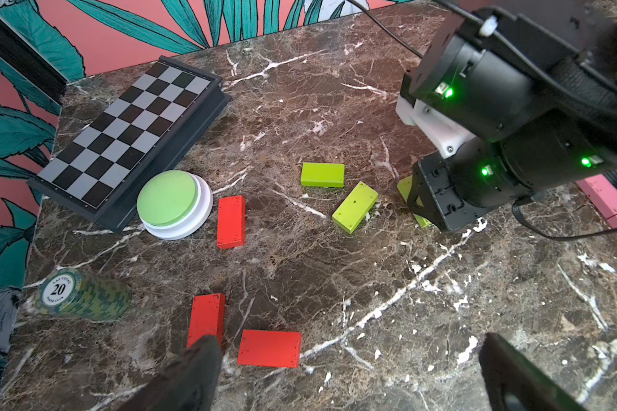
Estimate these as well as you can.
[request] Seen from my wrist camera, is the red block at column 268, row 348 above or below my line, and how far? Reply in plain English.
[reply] In the gripper's frame, the red block at column 268, row 348 sits relative to its pointing line, up or down, at 16.3 cm down.
